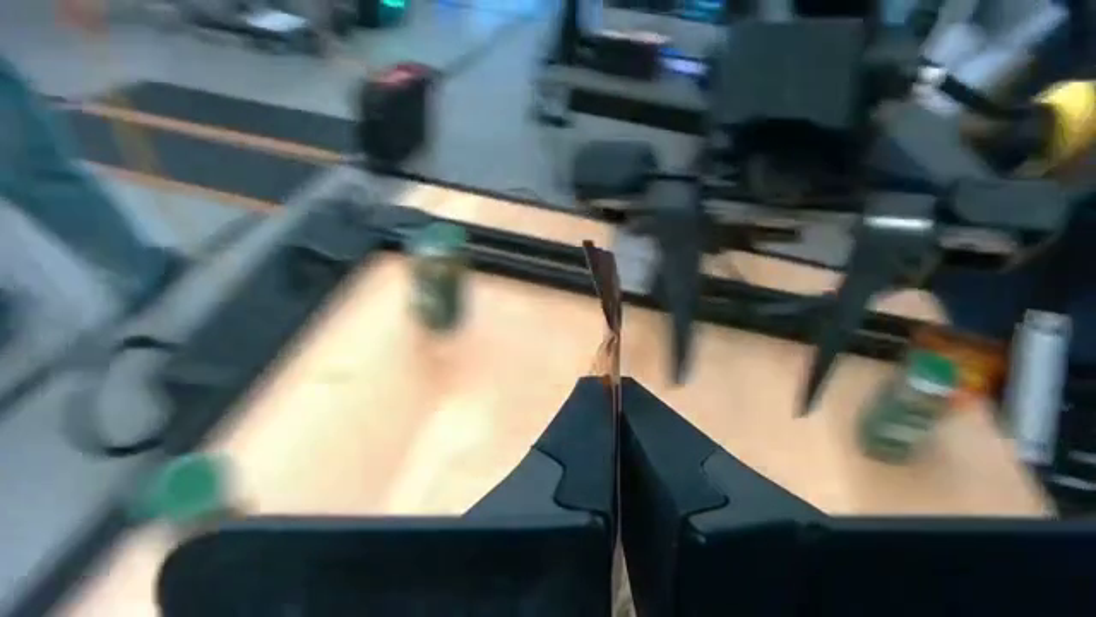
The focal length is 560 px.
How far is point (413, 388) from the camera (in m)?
0.521
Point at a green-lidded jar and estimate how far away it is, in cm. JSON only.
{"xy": [911, 403], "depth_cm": 47.9}
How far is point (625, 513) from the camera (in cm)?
8.7
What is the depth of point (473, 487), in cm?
44.8
